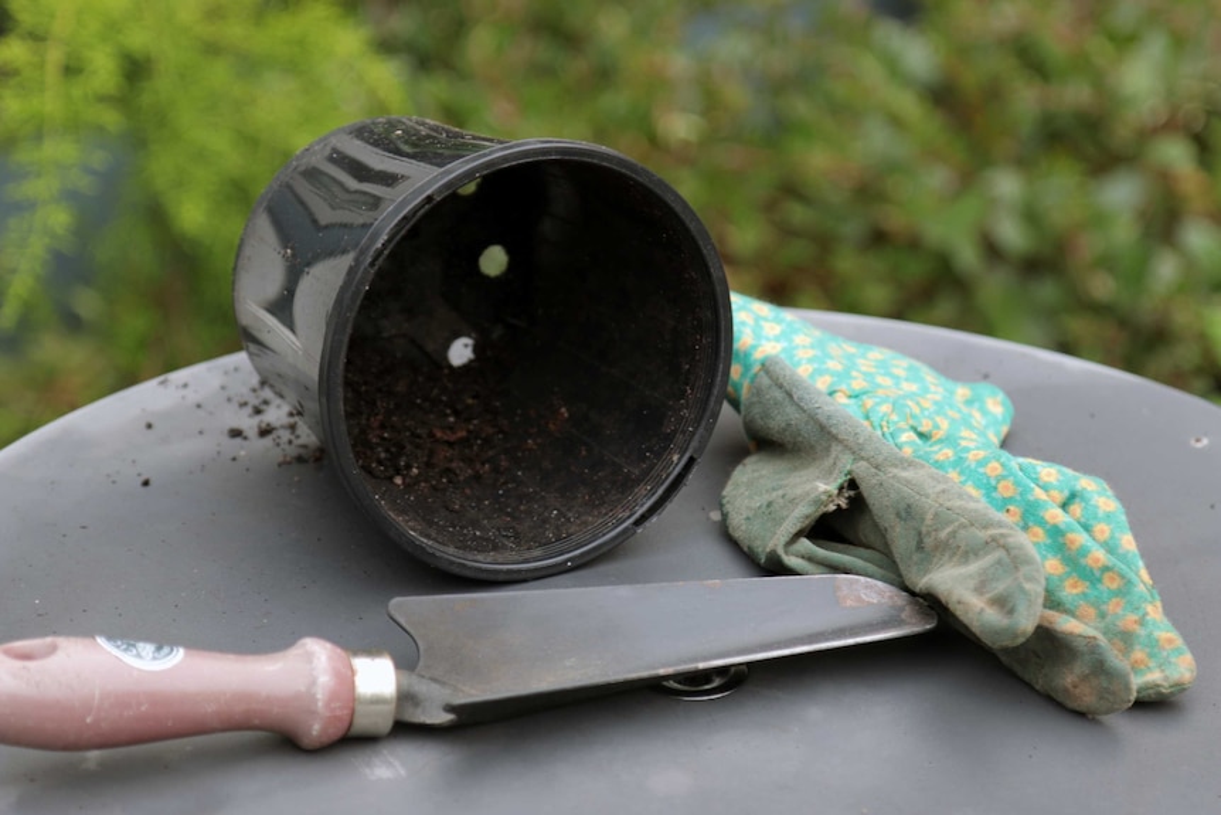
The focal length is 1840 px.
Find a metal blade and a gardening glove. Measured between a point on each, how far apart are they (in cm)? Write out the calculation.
Metal blade: at (623, 635), depth ≈ 53.2 cm
Gardening glove: at (944, 512), depth ≈ 55.6 cm
Gap across the image ≈ 10.3 cm
Depth gap = 55.6 − 53.2 = 2.4 cm
Distance = √(gap across the image² + depth gap²) = √(10.3² + 2.4²) = 10.6 cm
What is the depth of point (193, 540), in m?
0.602
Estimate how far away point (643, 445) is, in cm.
63.2
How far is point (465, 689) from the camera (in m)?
0.512
